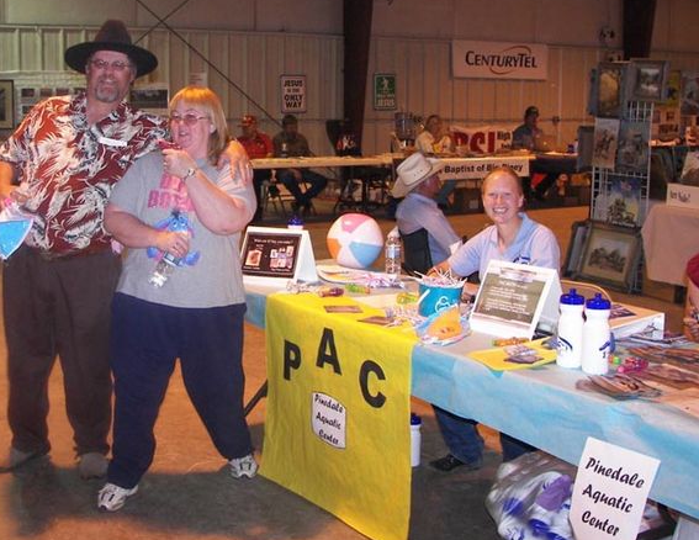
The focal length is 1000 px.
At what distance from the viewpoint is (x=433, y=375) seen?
9.61ft

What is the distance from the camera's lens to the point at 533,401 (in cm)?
261

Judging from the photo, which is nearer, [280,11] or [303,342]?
[303,342]

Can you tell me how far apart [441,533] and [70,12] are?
36.0 feet

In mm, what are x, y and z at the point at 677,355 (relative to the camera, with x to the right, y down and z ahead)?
(933, 244, 2852)

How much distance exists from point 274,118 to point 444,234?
9767 millimetres

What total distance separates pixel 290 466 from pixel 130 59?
5.16 ft

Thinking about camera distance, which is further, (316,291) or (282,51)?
(282,51)

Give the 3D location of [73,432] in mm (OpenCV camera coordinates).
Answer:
(-1142, 670, 4163)

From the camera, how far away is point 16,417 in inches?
150

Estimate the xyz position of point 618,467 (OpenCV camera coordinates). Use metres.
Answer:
(0.64, 0.47, 2.39)

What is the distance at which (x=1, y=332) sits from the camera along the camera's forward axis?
614 cm

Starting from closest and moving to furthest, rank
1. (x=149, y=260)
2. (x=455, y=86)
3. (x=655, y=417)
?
1. (x=655, y=417)
2. (x=149, y=260)
3. (x=455, y=86)

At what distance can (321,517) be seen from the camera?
3.42m

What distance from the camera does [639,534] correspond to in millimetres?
2690

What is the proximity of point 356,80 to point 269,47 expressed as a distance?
52.9 inches

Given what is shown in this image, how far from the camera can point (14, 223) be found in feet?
11.2

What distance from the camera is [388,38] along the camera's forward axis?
603 inches

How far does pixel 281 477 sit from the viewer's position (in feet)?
12.1

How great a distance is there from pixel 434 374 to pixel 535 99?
15.0 meters

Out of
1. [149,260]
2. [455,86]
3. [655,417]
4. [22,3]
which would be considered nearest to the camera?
[655,417]

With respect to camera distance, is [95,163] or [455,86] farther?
[455,86]

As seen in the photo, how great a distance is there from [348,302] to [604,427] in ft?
4.22
